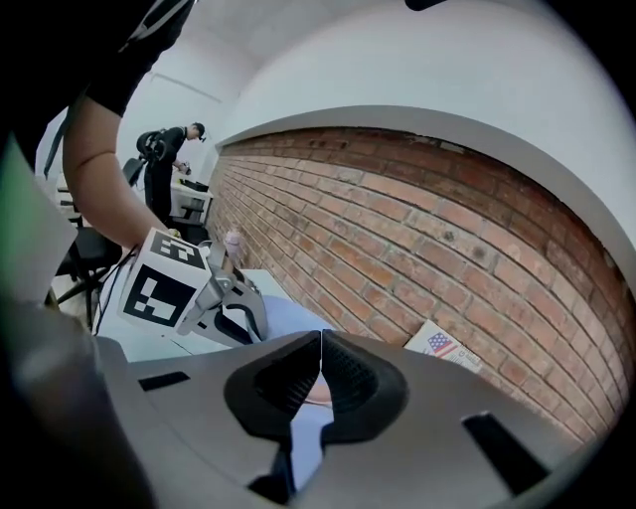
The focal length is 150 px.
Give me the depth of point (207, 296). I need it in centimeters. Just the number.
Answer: 12.2
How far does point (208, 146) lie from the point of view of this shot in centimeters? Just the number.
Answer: 201.3
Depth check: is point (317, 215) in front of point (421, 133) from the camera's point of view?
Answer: No
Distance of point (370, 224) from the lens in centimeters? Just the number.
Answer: 44.7
